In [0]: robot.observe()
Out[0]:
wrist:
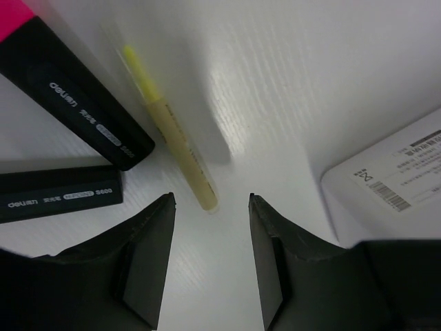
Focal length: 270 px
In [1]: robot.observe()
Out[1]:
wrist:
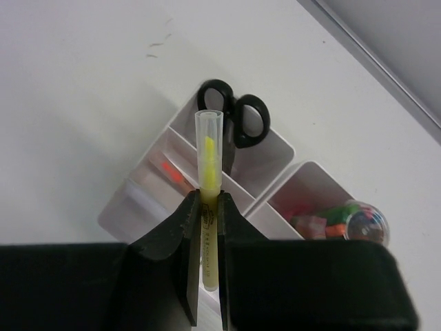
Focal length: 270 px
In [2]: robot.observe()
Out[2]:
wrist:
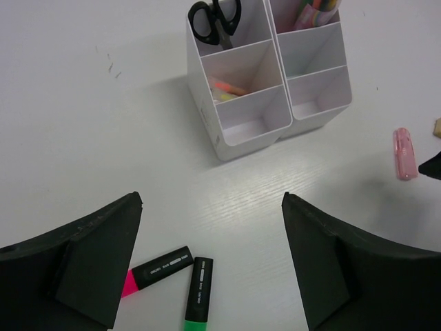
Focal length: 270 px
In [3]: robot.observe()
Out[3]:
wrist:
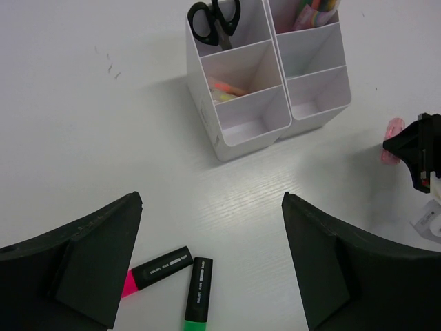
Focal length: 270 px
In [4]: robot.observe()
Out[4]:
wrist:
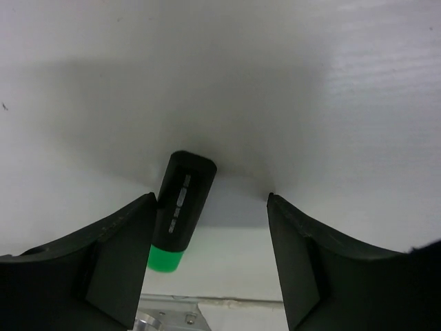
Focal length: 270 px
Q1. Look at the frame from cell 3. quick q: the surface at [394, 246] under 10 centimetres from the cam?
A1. Yes.

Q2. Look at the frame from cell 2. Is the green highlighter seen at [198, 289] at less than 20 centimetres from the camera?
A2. No.

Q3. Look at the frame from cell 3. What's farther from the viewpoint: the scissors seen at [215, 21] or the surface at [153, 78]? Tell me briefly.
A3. Probably the surface at [153, 78].

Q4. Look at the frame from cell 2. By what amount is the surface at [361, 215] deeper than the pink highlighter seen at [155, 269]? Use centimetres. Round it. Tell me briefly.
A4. by 7 centimetres

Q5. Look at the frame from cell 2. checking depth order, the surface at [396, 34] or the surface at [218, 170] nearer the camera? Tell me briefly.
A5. The surface at [218, 170], it seems.

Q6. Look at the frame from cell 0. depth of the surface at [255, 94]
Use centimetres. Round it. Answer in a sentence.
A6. That's 15 centimetres.

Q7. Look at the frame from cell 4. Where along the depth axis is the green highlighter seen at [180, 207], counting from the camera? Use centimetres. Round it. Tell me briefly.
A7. Looks like 15 centimetres.

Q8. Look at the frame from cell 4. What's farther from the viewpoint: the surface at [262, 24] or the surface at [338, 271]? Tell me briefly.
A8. Farther: the surface at [262, 24]

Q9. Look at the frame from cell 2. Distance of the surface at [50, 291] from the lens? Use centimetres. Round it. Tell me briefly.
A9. About 7 centimetres from the camera.

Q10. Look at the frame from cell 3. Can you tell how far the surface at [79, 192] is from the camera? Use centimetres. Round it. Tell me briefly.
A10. Depth: 35 centimetres.

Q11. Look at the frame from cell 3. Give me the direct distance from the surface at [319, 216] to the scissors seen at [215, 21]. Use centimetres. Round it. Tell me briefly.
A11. Somewhere around 28 centimetres.

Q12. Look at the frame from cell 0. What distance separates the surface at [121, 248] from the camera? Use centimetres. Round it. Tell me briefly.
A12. Looks like 7 centimetres.

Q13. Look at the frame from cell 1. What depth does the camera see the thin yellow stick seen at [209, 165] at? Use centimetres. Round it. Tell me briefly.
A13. 14 centimetres from the camera.

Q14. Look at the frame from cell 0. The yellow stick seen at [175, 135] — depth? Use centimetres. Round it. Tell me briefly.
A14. Approximately 15 centimetres.

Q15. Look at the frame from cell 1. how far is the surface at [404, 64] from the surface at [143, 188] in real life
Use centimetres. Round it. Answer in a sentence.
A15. That's roughly 46 centimetres.

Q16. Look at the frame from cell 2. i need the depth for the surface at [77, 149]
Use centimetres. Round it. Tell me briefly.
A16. Somewhere near 37 centimetres.

